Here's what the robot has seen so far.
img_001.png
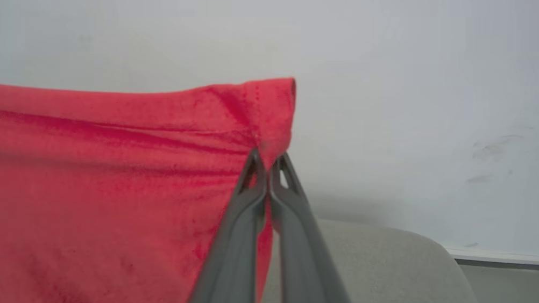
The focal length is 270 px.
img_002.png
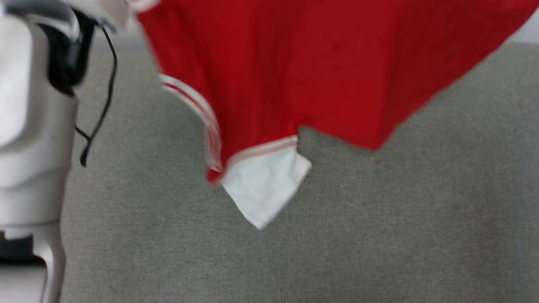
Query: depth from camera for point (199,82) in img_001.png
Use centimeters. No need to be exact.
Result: 44cm
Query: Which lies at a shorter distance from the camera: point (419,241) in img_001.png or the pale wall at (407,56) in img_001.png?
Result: the pale wall at (407,56) in img_001.png
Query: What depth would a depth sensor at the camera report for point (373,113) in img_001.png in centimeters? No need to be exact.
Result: 46cm
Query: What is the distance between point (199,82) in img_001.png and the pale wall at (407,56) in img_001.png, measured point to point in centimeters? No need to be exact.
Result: 33cm
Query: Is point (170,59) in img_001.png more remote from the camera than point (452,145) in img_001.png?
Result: no
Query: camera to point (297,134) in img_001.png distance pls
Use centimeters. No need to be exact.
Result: 50cm
